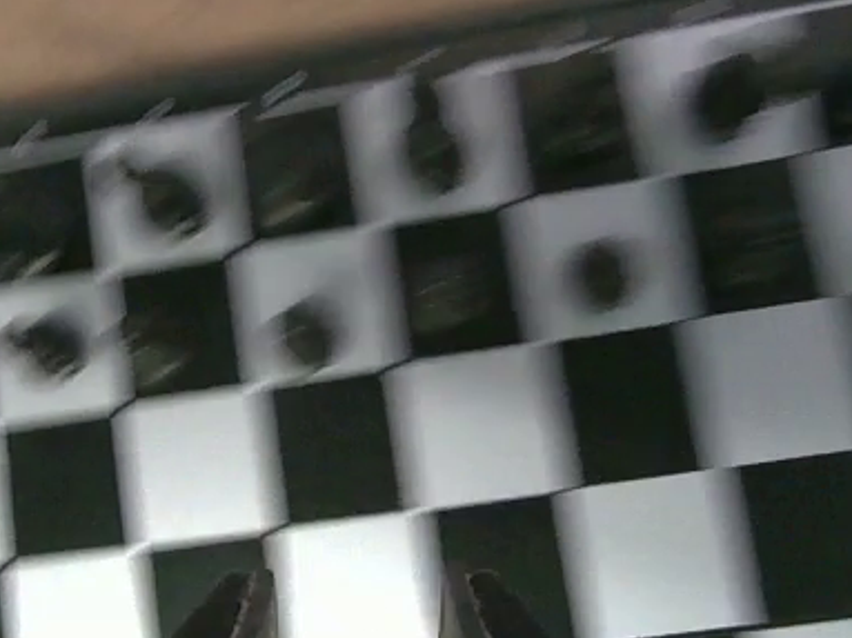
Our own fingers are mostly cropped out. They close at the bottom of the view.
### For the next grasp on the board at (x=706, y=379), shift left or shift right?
right

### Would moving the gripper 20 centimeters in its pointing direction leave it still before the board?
no

